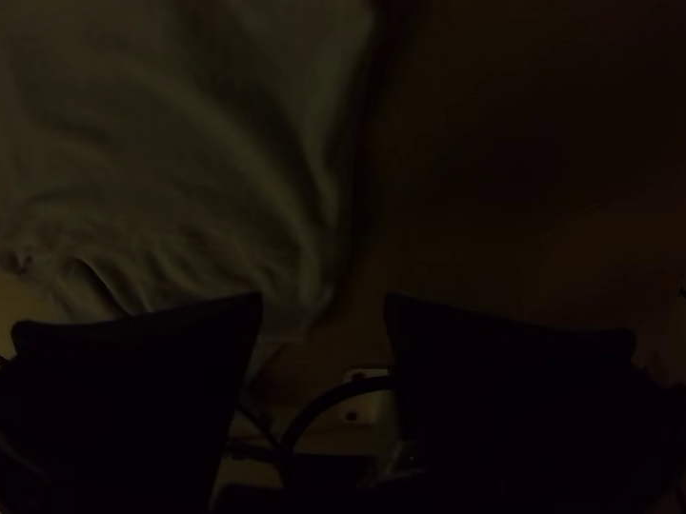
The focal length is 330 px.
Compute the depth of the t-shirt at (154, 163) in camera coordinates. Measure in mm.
135 millimeters.

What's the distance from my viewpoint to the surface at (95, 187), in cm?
13.9 centimeters.

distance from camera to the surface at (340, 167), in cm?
13.3 centimeters.

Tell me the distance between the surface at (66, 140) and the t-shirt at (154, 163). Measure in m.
0.067 meters.

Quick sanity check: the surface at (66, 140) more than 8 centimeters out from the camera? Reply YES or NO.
YES.

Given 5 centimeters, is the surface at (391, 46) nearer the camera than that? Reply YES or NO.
NO.

